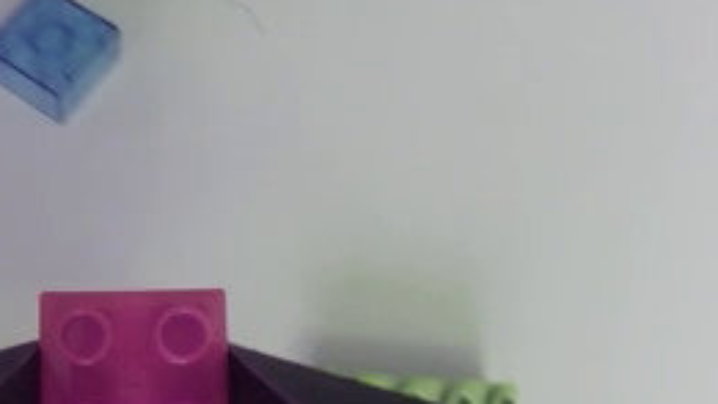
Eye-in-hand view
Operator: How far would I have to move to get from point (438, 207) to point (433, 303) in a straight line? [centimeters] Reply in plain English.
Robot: As the crow flies, point (438, 207) to point (433, 303) is 3.3 cm.
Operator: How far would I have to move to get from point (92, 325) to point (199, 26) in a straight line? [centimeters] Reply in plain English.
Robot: As the crow flies, point (92, 325) to point (199, 26) is 14.2 cm.
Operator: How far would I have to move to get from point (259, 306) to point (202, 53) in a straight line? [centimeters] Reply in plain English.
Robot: As the crow flies, point (259, 306) to point (202, 53) is 8.7 cm.
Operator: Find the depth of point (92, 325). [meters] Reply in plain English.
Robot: The range from the camera to point (92, 325) is 0.091 m.
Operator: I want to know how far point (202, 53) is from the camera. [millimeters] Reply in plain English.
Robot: Point (202, 53) has a depth from the camera of 203 mm.
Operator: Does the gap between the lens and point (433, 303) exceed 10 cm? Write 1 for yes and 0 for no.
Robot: 1
